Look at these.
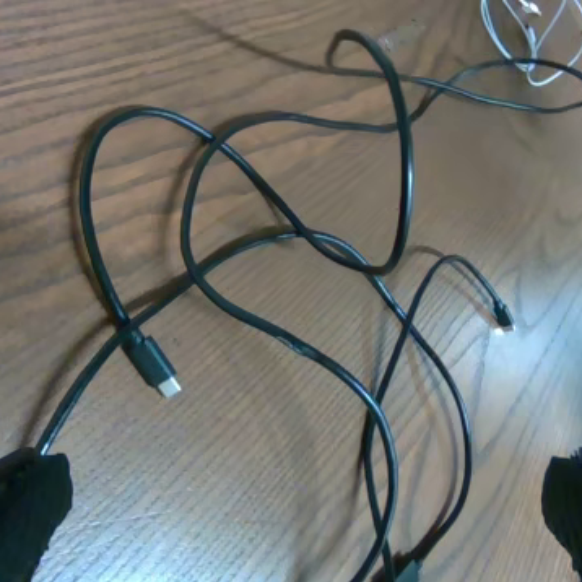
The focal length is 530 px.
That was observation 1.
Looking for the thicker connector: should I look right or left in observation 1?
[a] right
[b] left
b

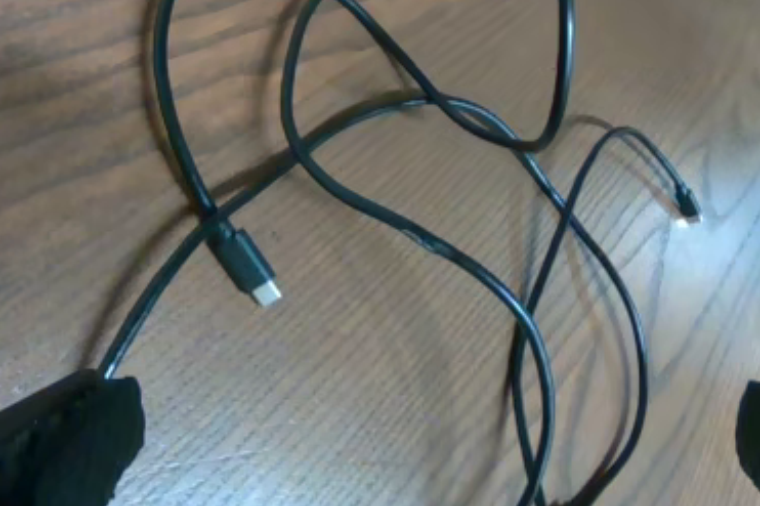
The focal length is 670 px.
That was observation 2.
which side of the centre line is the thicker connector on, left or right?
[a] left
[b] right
a

